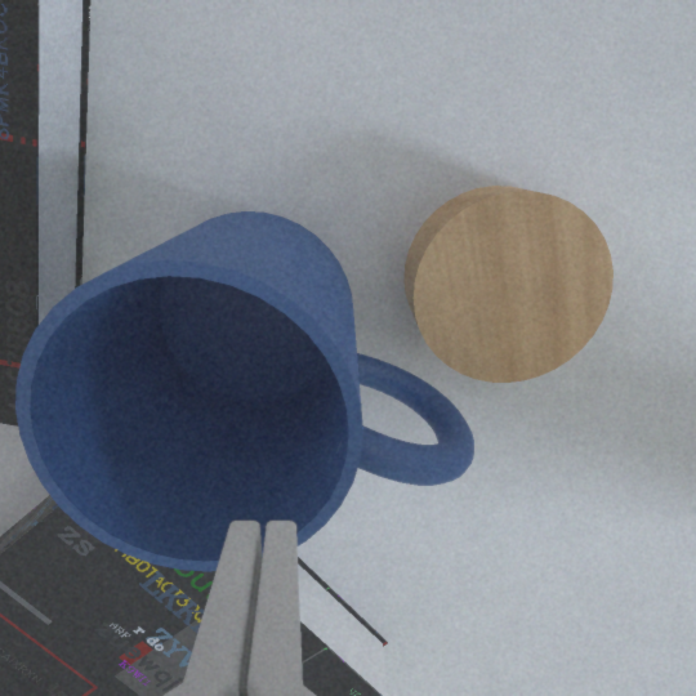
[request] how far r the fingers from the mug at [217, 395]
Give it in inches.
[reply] 4.5 inches
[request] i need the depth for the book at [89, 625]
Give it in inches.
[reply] 8.2 inches
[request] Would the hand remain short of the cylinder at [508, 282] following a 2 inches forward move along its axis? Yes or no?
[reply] yes
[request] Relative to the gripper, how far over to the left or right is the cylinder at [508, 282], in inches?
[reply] 2.6 inches right
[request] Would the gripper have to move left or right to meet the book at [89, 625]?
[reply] left
